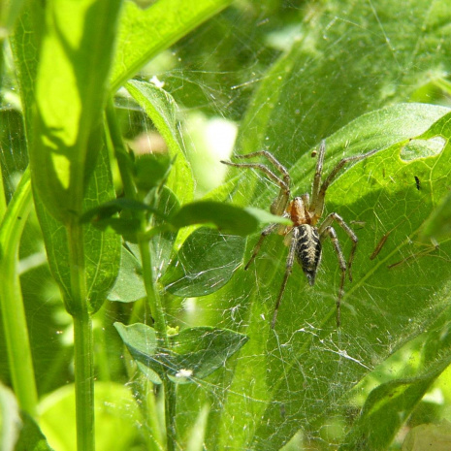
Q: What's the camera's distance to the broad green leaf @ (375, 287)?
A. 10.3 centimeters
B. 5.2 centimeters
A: A
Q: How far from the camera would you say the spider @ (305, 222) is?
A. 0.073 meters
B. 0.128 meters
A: B
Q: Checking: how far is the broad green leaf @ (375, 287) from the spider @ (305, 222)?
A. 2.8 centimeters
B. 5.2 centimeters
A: A
